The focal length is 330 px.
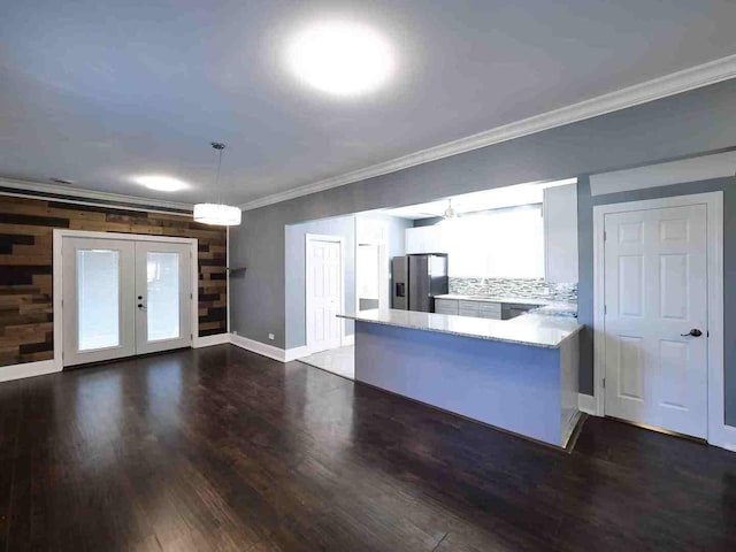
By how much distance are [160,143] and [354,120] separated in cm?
196

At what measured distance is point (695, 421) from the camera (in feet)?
9.06

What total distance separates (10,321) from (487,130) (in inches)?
256

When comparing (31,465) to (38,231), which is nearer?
(31,465)

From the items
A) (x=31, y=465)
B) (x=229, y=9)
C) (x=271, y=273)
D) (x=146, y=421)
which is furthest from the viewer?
(x=271, y=273)

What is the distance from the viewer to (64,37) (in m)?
1.76

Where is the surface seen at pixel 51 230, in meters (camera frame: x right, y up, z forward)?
(-4.65, 0.67, 4.87)

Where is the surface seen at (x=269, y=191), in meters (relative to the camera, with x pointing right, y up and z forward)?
(-1.58, 1.36, 5.32)

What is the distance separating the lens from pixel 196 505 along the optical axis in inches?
82.3

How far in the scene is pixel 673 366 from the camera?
9.38 ft

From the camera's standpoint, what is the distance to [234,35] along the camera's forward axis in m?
1.75

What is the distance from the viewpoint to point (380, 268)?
24.2 feet

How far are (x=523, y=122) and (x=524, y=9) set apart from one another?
4.28 ft

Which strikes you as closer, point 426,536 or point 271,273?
point 426,536

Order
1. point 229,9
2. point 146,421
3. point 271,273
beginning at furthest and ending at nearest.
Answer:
1. point 271,273
2. point 146,421
3. point 229,9

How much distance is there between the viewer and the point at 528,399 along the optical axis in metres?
2.88

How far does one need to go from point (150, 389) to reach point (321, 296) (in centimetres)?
286

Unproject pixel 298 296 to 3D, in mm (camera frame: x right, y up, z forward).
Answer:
(-1181, -342, 5625)

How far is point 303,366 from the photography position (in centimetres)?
516

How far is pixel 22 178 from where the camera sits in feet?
14.6

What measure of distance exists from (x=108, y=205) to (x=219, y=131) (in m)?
3.75

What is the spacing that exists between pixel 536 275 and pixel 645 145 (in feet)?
12.2

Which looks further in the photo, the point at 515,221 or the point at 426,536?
the point at 515,221
